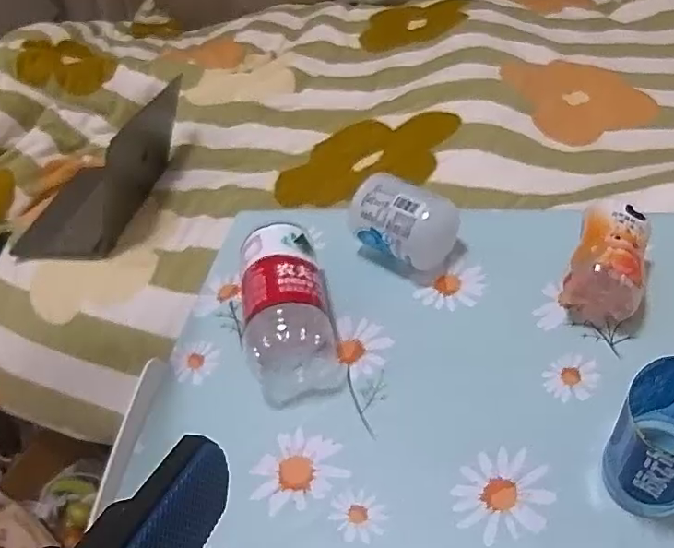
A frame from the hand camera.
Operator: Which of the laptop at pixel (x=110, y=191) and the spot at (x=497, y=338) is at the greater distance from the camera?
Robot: laptop at pixel (x=110, y=191)
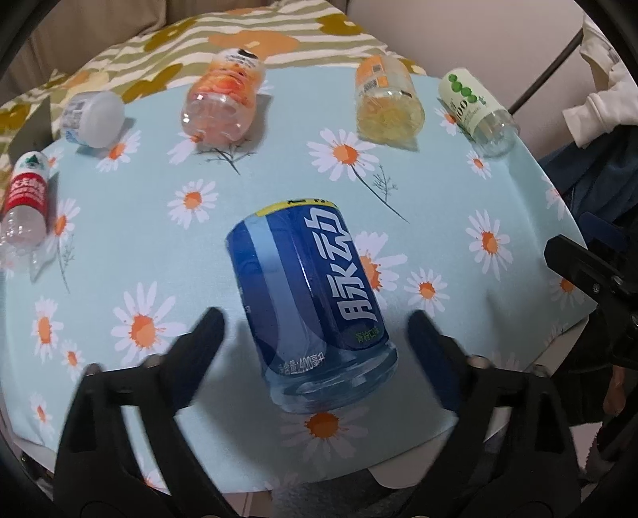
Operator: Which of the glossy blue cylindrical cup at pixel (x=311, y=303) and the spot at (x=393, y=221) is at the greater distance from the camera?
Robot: spot at (x=393, y=221)
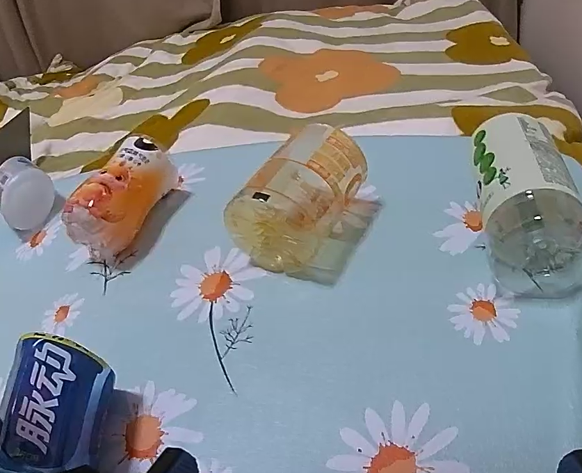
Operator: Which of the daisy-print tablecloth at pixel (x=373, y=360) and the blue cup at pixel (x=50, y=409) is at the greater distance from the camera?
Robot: daisy-print tablecloth
